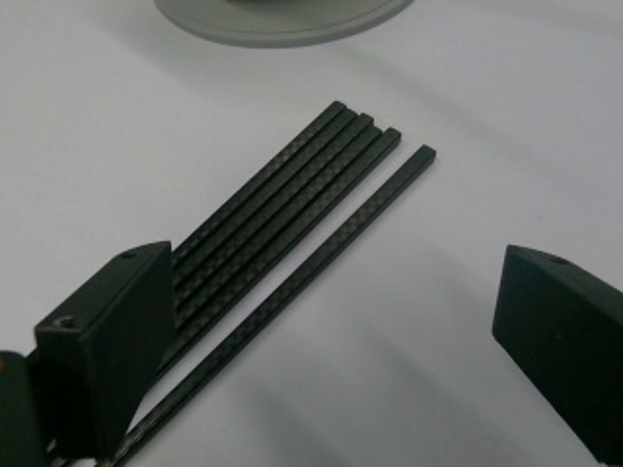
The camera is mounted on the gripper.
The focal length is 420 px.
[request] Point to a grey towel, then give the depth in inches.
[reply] This photo doesn't show any grey towel.
[request] Point to any black chopsticks.
[reply] 291,207
